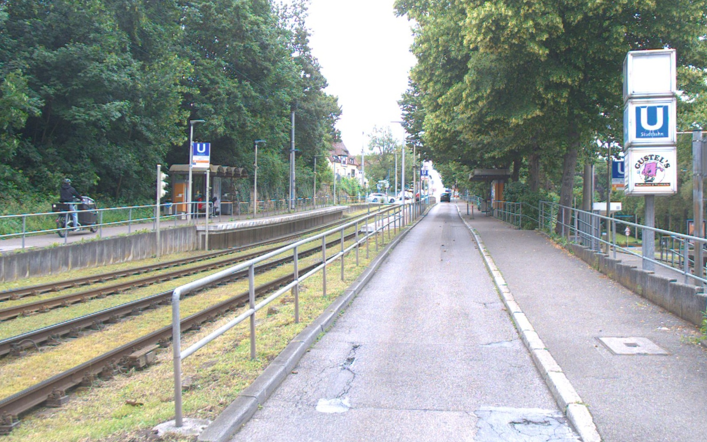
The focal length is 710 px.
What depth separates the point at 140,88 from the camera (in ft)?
103

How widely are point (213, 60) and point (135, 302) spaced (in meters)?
33.5

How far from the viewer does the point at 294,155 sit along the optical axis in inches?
2290

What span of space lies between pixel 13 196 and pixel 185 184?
443 inches

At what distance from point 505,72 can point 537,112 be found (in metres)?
1.52

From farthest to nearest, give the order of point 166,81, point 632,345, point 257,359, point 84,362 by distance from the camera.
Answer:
point 166,81 > point 84,362 > point 632,345 > point 257,359

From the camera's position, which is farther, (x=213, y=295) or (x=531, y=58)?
(x=531, y=58)

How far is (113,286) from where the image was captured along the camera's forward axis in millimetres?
17494

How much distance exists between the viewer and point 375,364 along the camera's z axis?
7003 millimetres

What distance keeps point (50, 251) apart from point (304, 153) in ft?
142

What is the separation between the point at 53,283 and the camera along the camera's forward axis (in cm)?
1748

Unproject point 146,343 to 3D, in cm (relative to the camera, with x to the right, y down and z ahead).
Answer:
(-266, 150, 918)

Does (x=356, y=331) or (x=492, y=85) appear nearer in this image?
(x=356, y=331)

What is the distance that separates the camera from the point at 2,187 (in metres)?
24.1

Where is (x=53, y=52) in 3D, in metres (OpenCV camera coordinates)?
(-12.61, -6.76, 29.84)

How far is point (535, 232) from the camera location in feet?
77.3

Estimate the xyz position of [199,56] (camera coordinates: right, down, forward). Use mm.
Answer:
(-8765, -8922, 40409)

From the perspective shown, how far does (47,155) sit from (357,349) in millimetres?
25291

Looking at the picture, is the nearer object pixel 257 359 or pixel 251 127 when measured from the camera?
pixel 257 359

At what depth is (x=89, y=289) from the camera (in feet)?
55.6

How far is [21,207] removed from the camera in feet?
87.5

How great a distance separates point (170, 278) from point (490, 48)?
10.1 meters

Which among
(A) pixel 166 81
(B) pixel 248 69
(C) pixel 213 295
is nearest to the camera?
(C) pixel 213 295
